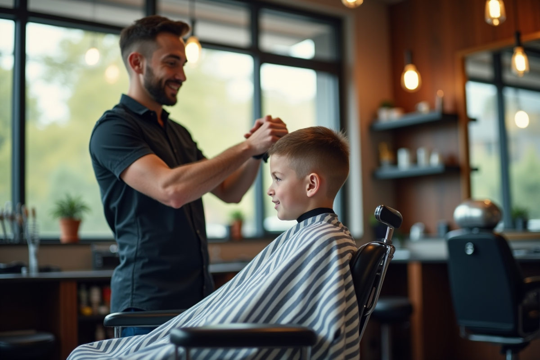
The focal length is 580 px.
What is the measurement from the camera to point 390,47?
5758 millimetres

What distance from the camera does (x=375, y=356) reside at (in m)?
4.84

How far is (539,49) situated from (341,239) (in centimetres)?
377

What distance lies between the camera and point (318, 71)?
5445 millimetres

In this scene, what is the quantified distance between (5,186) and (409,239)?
3369 millimetres

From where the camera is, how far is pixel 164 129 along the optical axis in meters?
2.04

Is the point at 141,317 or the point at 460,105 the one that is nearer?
the point at 141,317

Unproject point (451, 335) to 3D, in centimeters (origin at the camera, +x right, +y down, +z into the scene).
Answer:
(142, 122, 452)

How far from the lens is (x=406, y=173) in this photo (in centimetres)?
512

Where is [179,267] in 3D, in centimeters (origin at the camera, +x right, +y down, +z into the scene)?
(-28, 28, 182)

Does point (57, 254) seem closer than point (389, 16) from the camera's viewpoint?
Yes

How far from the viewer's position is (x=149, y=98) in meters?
2.01

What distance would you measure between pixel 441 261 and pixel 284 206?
2.81 meters

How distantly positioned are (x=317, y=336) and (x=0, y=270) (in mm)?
2500

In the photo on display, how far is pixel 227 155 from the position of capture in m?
1.81

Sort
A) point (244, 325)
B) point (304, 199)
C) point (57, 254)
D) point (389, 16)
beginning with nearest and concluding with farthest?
point (244, 325)
point (304, 199)
point (57, 254)
point (389, 16)

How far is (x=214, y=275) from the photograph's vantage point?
3406 mm

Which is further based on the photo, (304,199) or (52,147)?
(52,147)

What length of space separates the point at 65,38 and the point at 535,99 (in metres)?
3.57

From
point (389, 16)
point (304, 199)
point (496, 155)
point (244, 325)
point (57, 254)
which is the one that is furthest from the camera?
point (389, 16)

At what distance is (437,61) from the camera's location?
5.25 m

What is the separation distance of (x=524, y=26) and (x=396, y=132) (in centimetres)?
146

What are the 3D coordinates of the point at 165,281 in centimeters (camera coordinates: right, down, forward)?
(-33, 32, 180)
